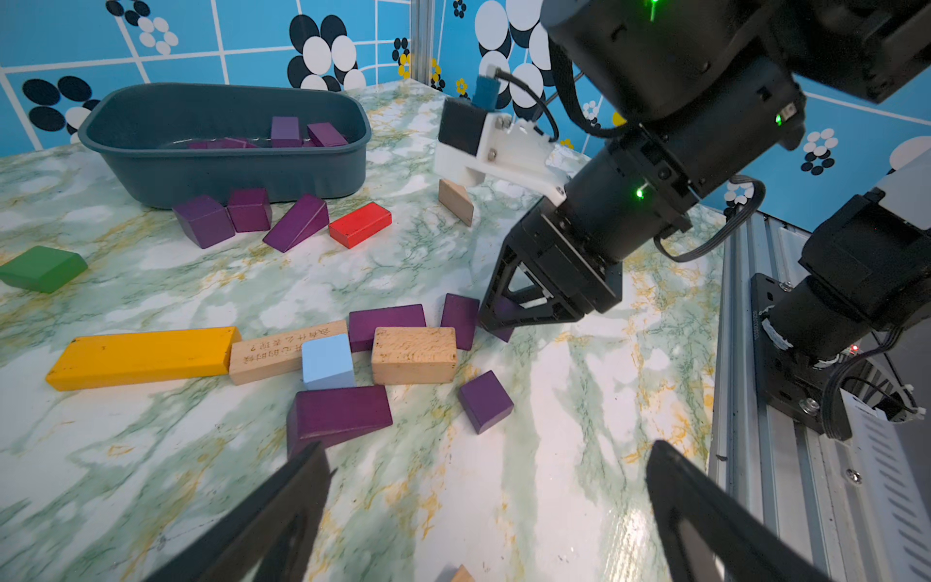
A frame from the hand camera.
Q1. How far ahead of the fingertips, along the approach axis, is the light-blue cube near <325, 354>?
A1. Around 11.3 cm to go.

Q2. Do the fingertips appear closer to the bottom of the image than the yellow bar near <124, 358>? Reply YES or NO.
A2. YES.

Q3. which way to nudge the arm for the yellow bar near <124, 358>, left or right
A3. Left, as far as I can tell.

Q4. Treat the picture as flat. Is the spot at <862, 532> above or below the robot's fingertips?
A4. In the picture, the spot at <862, 532> is below the robot's fingertips.

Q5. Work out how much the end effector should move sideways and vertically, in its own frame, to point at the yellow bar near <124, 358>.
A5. The gripper should go 23.1 cm left and 5.4 cm down.

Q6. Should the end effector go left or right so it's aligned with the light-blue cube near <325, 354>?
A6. The answer is left.

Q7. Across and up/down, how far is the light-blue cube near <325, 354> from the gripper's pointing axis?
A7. It's 10.7 cm left and 5.9 cm down.

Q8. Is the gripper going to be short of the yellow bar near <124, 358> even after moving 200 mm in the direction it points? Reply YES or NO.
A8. NO

